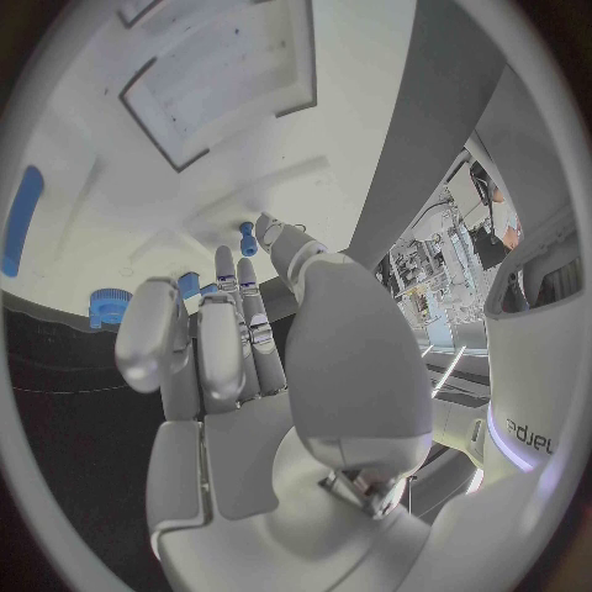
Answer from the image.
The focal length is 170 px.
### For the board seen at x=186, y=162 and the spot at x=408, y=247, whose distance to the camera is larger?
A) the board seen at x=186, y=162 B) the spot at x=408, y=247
B

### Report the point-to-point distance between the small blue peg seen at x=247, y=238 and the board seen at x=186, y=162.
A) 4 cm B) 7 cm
B

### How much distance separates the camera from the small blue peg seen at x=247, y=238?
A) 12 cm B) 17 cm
A

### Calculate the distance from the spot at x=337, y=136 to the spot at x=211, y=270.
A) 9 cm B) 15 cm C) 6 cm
B

